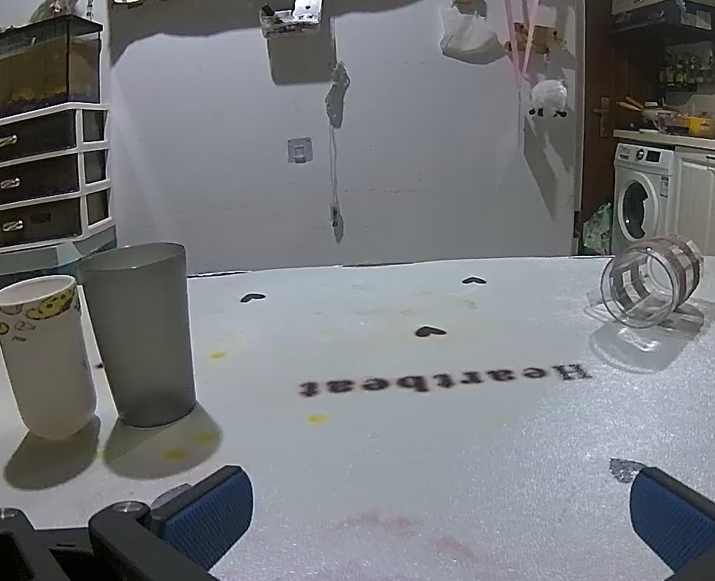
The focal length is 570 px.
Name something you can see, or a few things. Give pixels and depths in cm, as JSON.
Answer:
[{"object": "pale grey foam-topped table", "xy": [443, 416], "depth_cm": 36.2}, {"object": "frosted grey plastic tumbler", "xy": [141, 333], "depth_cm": 34.9}]

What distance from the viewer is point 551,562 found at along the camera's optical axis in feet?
0.734

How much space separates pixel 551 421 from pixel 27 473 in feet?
1.116

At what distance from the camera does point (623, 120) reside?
316.1cm

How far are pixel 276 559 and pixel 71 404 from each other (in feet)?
0.640

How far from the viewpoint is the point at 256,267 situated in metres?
1.343

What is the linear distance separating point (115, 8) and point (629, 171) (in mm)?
2696

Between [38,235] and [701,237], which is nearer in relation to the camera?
[38,235]

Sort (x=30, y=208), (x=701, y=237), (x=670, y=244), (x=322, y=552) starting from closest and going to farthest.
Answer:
1. (x=322, y=552)
2. (x=670, y=244)
3. (x=30, y=208)
4. (x=701, y=237)

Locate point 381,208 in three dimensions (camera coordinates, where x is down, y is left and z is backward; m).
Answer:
(-0.188, -0.052, -1.313)

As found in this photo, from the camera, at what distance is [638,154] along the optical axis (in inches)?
109.20

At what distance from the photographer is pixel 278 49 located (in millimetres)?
1202

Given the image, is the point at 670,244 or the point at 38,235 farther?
the point at 38,235

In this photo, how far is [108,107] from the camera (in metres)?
1.217

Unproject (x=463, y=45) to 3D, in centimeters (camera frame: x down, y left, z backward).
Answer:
(-55.9, -22.3, -120.5)

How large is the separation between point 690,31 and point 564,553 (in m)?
3.231

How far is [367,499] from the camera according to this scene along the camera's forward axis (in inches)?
11.12

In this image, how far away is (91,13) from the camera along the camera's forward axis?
3.773 feet
